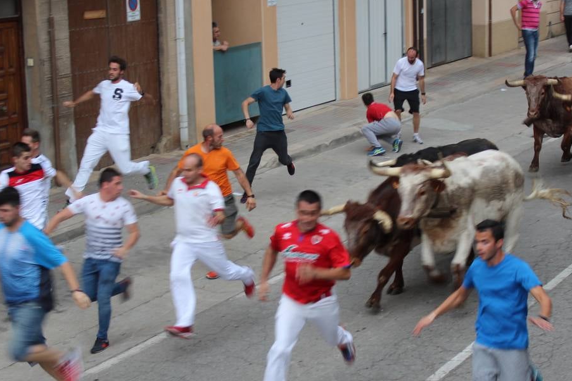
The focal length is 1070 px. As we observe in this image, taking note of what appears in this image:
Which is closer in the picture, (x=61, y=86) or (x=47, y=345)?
(x=47, y=345)

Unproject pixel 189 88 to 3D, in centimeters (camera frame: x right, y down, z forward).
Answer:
(-155, -164, 1722)

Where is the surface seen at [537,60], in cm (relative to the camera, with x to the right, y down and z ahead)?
(606, -314, 2557)

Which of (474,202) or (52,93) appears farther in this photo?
(52,93)

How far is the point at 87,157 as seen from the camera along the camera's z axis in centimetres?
1333

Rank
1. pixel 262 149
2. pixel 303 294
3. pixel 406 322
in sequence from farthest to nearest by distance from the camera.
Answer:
1. pixel 262 149
2. pixel 406 322
3. pixel 303 294

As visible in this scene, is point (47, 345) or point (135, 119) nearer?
point (47, 345)

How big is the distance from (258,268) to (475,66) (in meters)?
14.7

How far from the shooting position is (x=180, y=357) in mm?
9237

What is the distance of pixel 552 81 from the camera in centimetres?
1461

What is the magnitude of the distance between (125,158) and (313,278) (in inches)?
253

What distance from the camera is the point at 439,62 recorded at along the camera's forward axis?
25056 mm

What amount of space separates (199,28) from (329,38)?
404 centimetres

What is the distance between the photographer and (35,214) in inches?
408

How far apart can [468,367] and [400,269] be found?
6.14ft

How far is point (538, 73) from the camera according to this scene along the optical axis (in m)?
24.3

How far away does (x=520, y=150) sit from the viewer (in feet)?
54.5

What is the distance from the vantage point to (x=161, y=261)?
1203 cm

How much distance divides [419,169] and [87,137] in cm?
746

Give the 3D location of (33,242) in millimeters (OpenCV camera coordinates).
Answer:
(-1868, 381, 7955)

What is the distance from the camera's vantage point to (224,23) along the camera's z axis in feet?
62.4

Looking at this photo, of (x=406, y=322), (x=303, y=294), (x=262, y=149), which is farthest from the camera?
(x=262, y=149)

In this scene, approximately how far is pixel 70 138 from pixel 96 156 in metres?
1.90
